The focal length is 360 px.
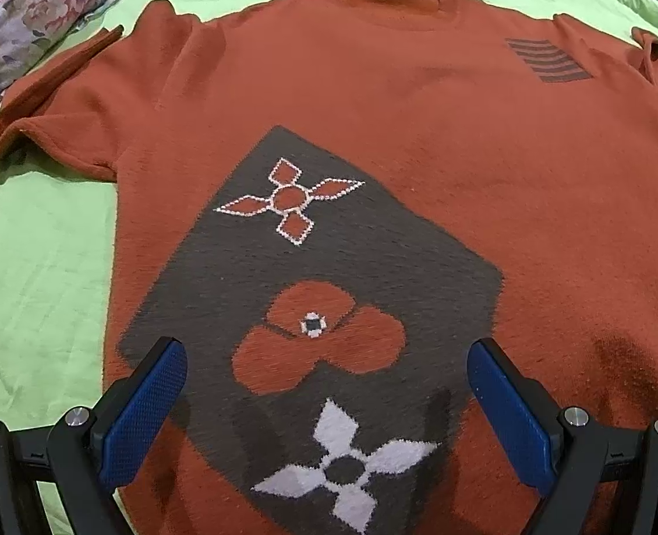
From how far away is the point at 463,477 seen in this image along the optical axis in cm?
12.3

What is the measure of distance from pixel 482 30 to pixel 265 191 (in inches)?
11.74

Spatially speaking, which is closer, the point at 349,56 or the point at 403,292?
the point at 403,292

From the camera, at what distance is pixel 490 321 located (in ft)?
0.50

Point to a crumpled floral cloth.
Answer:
(18,16)

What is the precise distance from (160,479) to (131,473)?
0.225ft

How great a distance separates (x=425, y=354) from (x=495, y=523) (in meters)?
0.09

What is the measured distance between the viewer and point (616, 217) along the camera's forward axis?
0.17 meters

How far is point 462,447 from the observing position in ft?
0.42

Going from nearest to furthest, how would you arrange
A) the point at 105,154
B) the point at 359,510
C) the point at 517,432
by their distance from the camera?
1. the point at 517,432
2. the point at 359,510
3. the point at 105,154

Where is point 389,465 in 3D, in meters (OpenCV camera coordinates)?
(0.024, 0.080, 0.127)

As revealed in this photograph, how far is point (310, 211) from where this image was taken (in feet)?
0.61

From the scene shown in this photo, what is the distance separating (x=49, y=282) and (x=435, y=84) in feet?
0.97

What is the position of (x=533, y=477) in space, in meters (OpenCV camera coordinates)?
(0.047, 0.050, 0.063)

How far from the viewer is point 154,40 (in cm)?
23.5

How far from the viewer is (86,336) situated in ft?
0.50

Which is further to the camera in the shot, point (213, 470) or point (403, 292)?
point (403, 292)

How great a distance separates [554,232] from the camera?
0.567ft
